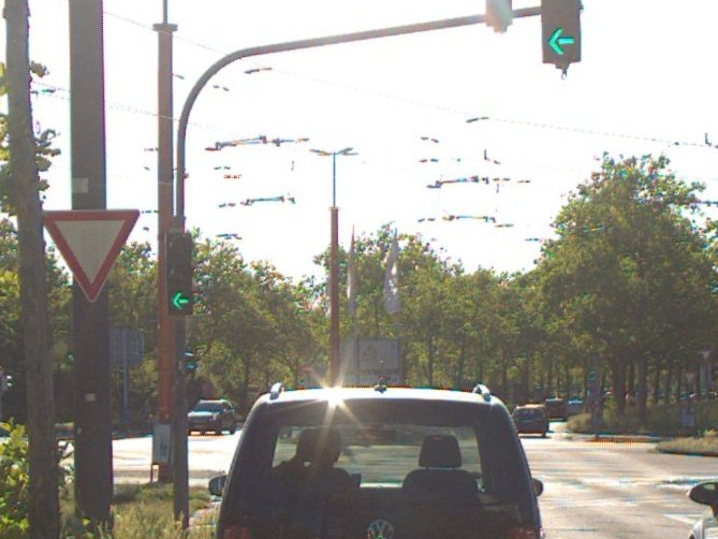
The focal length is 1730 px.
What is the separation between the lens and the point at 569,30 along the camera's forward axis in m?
17.0

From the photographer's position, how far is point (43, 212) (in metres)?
12.5

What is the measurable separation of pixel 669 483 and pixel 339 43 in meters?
21.3

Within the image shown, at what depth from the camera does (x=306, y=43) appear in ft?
58.8

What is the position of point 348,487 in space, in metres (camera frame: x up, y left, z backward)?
(-1.18, 0.06, -9.80)

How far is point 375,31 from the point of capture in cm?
1779

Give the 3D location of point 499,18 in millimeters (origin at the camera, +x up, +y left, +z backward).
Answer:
(2346, -1394, -17295)

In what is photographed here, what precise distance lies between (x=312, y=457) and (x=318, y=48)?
342 inches

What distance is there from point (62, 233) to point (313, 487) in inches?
216

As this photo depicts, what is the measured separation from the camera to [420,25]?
17700 mm

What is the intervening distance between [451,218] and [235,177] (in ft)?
20.1

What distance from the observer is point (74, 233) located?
14537 millimetres

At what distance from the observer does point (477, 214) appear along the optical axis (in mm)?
36562

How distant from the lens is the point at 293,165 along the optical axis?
3280cm

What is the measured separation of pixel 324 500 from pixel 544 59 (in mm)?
8303

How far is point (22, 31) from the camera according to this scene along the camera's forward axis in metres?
12.4

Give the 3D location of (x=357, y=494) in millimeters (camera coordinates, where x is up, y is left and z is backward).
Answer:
(-1225, 6, -9845)
